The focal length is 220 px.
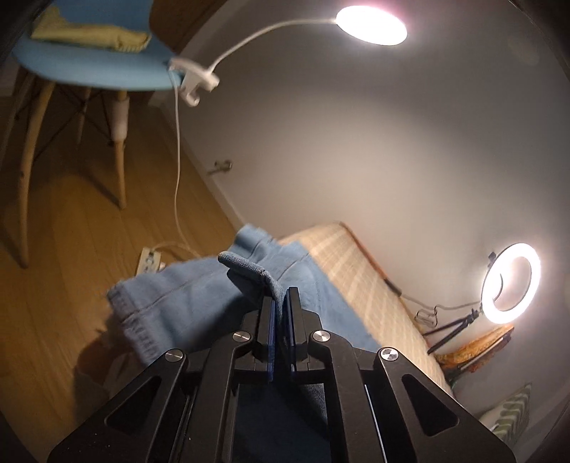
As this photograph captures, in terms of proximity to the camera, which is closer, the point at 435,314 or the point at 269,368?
the point at 269,368

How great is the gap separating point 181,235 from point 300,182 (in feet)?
1.334

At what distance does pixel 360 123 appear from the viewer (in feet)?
1.815

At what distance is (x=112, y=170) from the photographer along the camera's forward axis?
53.5 centimetres

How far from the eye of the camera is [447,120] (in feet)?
1.374

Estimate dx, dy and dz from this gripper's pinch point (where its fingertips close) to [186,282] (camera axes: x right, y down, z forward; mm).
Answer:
(-72, 1, 26)

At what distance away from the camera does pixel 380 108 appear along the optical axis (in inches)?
20.16

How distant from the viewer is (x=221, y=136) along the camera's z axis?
2.625 feet

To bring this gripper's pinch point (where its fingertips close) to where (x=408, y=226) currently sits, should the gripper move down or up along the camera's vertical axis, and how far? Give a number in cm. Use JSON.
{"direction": "up", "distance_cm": 6.3}

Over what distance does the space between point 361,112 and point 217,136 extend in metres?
0.563

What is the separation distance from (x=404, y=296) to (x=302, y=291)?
1.809ft

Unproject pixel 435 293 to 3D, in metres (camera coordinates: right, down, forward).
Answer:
(0.474, 0.174, 0.534)

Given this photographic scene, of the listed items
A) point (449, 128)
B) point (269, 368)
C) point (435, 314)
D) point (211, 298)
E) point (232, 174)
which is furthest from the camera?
point (232, 174)

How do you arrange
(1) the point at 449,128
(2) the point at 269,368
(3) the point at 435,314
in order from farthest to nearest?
(3) the point at 435,314
(1) the point at 449,128
(2) the point at 269,368

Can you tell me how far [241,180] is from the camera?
0.791m

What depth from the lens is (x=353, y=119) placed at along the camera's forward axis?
1.842 feet

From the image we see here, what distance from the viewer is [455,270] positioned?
19.43 inches

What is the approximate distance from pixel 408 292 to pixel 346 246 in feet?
0.972

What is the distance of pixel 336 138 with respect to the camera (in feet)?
1.971

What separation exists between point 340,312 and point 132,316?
0.210 metres

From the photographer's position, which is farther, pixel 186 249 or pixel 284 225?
pixel 284 225

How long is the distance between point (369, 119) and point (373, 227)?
1.058ft

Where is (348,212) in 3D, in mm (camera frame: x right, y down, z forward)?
(202, -71, 631)

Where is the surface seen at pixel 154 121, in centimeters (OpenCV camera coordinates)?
(-63.7, -57.9, 86.3)

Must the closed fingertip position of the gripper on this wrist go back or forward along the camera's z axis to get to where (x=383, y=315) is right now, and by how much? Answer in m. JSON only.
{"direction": "forward", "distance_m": 0.251}

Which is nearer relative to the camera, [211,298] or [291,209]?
[211,298]

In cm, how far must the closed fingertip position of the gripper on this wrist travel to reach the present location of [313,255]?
20.8
